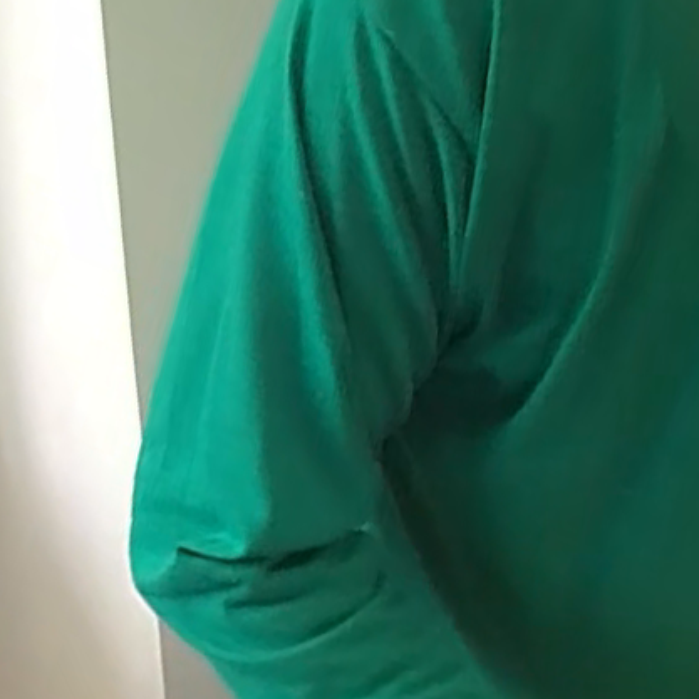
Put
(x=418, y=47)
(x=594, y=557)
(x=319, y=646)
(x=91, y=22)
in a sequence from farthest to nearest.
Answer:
(x=91, y=22) > (x=594, y=557) > (x=319, y=646) > (x=418, y=47)

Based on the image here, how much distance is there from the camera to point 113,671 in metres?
1.487

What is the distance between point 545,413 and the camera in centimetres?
45.3

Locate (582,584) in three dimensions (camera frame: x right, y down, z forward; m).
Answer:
(0.108, 0.110, 0.520)

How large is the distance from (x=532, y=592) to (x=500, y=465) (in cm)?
8.3

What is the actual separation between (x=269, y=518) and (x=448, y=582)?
0.481 feet

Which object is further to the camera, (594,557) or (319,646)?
(594,557)

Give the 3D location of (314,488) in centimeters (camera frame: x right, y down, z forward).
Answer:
(-1.5, 5.8, 44.9)

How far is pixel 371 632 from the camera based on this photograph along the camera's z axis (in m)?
0.469

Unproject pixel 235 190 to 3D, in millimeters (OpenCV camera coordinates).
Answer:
(-48, -67, 452)

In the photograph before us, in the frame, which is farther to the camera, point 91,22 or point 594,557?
point 91,22

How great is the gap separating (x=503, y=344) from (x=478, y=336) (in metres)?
0.012

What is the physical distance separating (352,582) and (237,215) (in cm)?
16.8

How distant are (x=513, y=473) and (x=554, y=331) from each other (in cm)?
8.8

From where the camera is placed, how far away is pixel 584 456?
47.1 cm

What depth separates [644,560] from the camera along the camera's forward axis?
1.663 feet

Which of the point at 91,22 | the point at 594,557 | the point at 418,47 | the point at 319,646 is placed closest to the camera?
the point at 418,47

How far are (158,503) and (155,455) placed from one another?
0.023 meters

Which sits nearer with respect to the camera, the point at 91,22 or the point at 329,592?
the point at 329,592

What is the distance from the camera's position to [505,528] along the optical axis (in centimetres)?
51.0

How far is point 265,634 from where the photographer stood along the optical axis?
462 millimetres

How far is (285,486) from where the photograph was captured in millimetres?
448

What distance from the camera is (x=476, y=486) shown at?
1.648ft
